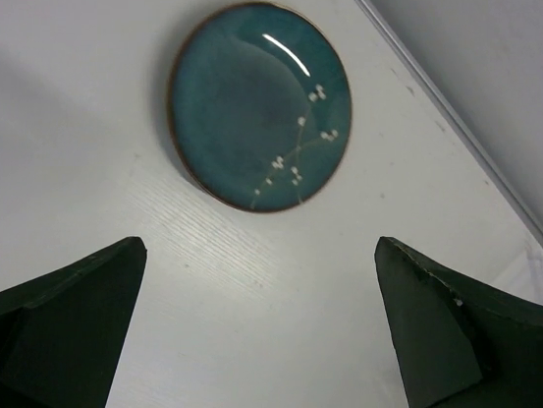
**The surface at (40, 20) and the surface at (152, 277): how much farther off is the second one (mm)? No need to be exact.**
69 mm

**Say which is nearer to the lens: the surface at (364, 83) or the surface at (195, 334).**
The surface at (195, 334)

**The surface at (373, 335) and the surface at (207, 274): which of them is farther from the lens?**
The surface at (373, 335)

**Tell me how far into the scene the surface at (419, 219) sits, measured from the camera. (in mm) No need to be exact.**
557 mm

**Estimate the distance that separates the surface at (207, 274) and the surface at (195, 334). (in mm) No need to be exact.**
66 mm

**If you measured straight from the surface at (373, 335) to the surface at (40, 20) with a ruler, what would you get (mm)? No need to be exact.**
526 mm

